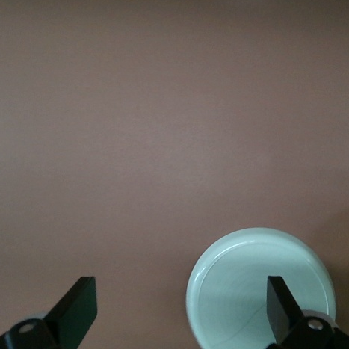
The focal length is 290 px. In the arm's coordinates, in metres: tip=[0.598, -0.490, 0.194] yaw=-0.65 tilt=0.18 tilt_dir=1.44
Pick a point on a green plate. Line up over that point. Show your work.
Green plate: at (246, 282)
Spot straight below the gripper: (206, 233)
Error right in the image ≈ 0.046 m
Error up in the image ≈ -0.053 m
Image right, in the arm's axes = (cos(yaw), sin(yaw)) = (cos(-0.65), sin(-0.65)) = (0.796, -0.605)
Image up, in the arm's axes = (-sin(yaw), cos(yaw)) = (0.605, 0.796)
Move = error right × image right + error up × image up = 0.046 × (0.796, -0.605) + (-0.053) × (0.605, 0.796) = (0.005, -0.070) m
Goal = tip + move = (0.598, -0.490) + (0.005, -0.070) = (0.603, -0.560) m
Length of the move = √(0.005² + (-0.070)²) = 0.070 m
Lined up before the move (within 0.02 m)? 0.070 ≥ 0.02, so no
